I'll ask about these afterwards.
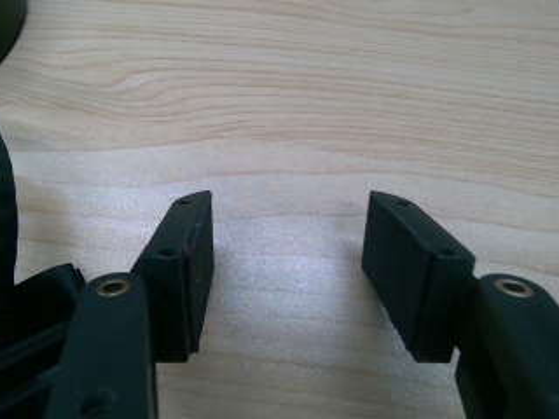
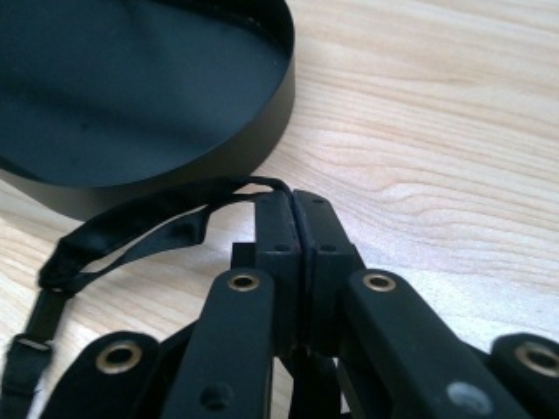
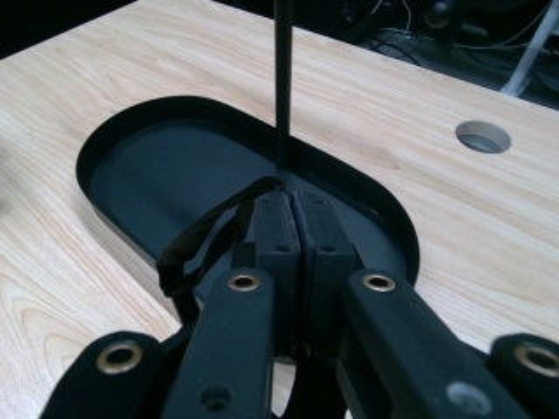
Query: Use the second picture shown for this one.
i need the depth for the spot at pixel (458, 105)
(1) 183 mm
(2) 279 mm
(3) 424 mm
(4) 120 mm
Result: (1)
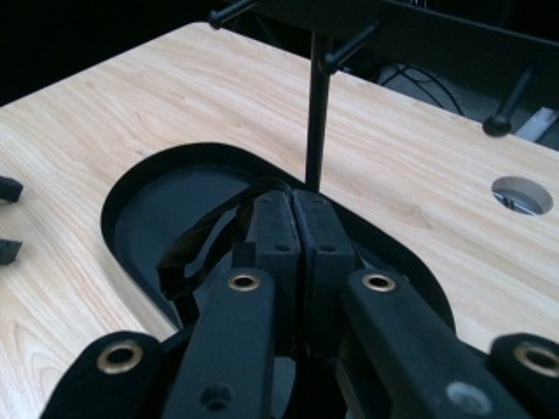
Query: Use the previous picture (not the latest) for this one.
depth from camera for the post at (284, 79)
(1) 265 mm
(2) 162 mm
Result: (1)
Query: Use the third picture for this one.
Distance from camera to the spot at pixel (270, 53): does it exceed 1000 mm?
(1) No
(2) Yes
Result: (1)
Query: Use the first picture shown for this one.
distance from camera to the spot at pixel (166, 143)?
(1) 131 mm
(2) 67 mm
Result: (1)
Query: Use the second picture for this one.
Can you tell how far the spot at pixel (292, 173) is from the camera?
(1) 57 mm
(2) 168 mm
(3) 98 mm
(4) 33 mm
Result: (2)
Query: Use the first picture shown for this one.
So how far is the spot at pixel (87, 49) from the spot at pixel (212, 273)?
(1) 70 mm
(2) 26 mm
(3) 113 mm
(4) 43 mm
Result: (3)
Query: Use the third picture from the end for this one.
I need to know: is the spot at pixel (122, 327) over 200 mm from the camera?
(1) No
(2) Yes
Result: (1)
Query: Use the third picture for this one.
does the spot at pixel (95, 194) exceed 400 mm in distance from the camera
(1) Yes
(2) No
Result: (2)
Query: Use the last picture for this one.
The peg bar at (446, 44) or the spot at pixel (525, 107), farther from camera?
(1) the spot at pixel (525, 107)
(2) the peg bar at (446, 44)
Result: (1)
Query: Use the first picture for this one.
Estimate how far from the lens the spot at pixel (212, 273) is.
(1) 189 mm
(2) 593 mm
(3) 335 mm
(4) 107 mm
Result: (4)
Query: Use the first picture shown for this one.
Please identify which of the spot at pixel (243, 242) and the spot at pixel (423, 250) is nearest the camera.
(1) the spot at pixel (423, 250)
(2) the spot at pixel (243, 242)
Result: (1)
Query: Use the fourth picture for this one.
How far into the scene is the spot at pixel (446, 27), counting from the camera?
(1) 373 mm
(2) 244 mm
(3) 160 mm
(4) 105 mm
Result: (3)
